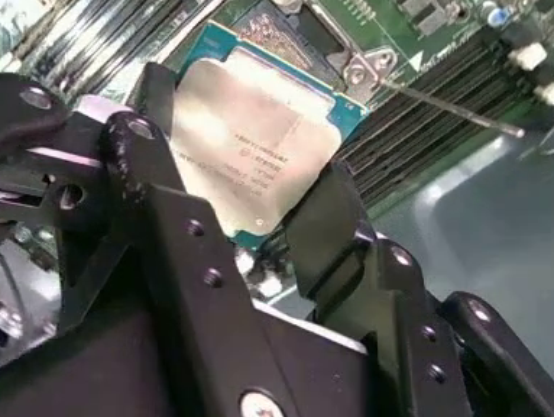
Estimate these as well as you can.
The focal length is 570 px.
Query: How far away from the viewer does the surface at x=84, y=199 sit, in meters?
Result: Its depth is about 0.102m.
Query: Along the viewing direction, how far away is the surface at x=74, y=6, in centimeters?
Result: Somewhere near 21.1cm.
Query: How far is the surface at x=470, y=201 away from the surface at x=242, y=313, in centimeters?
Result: Approximately 20.1cm.
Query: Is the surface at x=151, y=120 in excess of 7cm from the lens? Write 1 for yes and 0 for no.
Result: 1
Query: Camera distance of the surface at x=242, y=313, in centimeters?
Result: About 7.5cm.
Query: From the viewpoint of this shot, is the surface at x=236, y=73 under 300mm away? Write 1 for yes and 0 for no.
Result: 1
